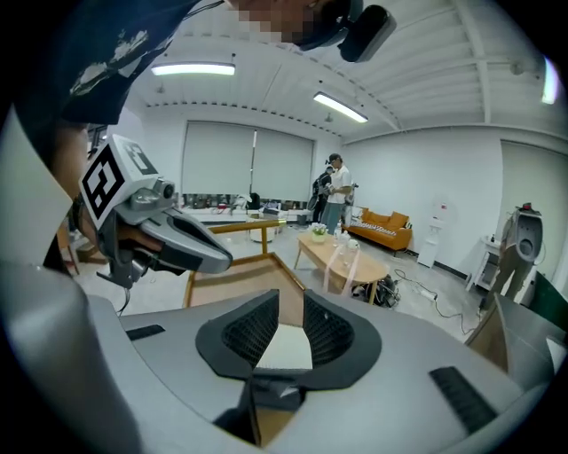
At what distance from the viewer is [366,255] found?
1052 millimetres

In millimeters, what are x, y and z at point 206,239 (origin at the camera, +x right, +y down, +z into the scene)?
(-110, 17, 157)

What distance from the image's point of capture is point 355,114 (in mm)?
1867

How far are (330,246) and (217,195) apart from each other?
3.067 meters

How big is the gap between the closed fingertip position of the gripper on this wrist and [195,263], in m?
0.097

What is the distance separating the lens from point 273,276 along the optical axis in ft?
1.304

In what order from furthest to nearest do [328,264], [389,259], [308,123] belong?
[308,123], [389,259], [328,264]

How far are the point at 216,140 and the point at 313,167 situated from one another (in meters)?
2.742

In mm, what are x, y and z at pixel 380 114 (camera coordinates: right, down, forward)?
(1696, -2127, 1809)

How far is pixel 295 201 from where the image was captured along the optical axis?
4009 millimetres

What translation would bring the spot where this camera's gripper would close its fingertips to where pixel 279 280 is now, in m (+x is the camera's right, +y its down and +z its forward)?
(-0.027, 0.106, 0.272)

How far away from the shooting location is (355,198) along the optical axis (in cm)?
365.5

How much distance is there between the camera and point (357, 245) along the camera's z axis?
88.1 cm

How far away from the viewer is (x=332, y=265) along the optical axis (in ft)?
2.947

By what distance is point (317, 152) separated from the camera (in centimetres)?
360.3

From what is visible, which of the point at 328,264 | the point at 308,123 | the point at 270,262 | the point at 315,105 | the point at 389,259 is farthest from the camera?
the point at 308,123

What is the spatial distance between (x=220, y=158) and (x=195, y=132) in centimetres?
92.2

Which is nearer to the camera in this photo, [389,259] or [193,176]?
[389,259]

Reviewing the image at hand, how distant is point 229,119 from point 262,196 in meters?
2.140

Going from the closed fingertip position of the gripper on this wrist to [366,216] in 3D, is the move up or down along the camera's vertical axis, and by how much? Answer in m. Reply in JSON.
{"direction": "up", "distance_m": 0.309}

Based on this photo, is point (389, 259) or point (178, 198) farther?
point (178, 198)

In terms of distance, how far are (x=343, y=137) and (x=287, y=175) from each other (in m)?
2.233

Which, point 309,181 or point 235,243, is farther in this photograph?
point 309,181

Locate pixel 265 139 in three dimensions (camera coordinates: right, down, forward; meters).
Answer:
(-0.661, -2.304, 3.151)

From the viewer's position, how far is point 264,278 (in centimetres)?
38.5

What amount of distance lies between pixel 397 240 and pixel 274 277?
2.724 m

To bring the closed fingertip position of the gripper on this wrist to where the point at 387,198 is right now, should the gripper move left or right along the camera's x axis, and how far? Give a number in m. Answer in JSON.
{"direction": "right", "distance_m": 2.315}
